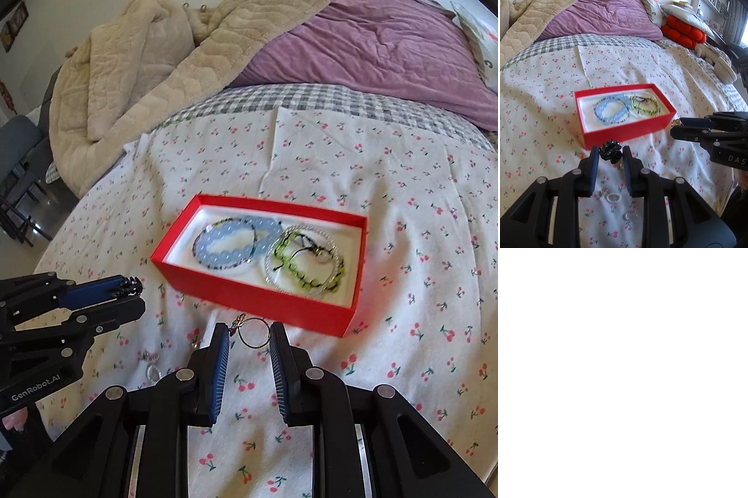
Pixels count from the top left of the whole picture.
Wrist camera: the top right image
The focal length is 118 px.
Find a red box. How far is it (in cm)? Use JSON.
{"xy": [626, 131], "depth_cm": 18.8}
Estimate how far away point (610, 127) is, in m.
0.16
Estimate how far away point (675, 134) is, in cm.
13.3
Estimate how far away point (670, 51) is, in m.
0.46
